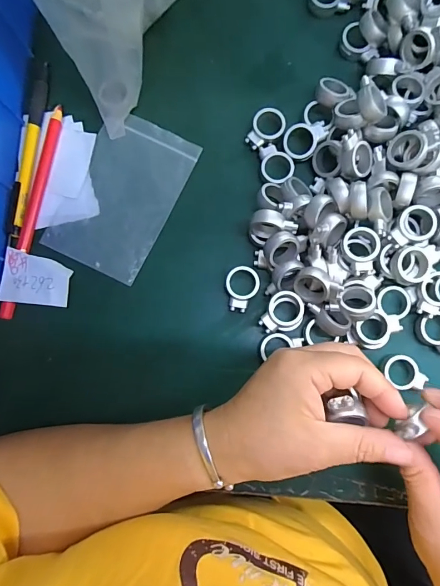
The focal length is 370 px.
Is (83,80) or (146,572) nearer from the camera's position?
(146,572)

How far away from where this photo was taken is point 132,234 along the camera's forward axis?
29.6 centimetres

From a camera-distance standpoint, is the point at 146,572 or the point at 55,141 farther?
the point at 55,141

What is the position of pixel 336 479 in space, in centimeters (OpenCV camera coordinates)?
(8.7, 14.0, 27.1)

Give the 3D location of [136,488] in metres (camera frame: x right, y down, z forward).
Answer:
(-0.050, 0.117, 0.219)

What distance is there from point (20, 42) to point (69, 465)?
301 millimetres

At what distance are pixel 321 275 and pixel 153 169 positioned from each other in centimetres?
15.6

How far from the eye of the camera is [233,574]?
0.195 meters

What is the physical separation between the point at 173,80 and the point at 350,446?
0.999 ft

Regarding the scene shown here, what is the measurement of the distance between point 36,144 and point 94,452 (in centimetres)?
23.5

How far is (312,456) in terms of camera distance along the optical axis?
194 millimetres

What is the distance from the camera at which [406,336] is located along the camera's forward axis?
0.283 m

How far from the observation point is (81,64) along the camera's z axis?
0.955ft

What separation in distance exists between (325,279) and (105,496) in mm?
197

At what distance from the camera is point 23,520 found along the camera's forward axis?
207mm

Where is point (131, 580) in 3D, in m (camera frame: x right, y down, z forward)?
(-0.042, 0.138, 0.173)

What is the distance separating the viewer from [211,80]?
0.320m

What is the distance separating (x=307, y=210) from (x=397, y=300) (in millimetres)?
102

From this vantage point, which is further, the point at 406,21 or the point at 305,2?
the point at 305,2

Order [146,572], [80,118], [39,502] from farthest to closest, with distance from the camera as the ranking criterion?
[80,118] → [39,502] → [146,572]

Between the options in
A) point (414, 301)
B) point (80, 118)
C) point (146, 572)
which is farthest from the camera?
point (80, 118)

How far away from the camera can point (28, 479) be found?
0.209 meters

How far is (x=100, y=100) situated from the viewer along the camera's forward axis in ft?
0.984
